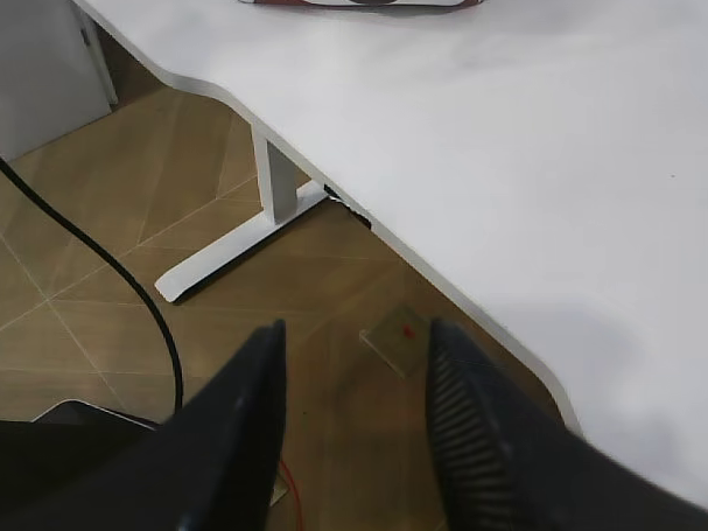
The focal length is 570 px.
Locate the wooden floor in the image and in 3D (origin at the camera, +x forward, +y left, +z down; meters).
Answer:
(103,323), at (1.191, 0.513, 0.119)

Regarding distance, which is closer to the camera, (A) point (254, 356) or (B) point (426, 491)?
(A) point (254, 356)

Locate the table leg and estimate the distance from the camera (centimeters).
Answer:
[272, 201], 124.5 centimeters

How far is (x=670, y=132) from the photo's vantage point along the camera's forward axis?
1.432 feet

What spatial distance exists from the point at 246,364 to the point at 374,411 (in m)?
1.031

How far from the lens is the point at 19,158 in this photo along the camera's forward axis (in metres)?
1.438

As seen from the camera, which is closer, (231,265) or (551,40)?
(551,40)

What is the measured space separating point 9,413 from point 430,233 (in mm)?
1032

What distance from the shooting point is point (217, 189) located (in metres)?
1.397

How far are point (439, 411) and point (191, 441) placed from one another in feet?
0.166

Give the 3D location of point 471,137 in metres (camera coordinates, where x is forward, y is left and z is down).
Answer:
(0.424, -0.088, -0.096)

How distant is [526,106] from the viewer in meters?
0.445

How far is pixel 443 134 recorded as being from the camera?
1.393ft

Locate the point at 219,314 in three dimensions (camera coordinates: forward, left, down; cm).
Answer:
(119.8, 27.8, 10.1)

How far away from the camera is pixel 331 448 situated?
1056mm

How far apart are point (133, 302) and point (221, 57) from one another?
0.873 m

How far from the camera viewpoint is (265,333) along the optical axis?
0.366ft

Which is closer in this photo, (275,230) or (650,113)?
(650,113)

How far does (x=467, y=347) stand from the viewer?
0.345 ft

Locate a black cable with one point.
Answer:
[112, 261]
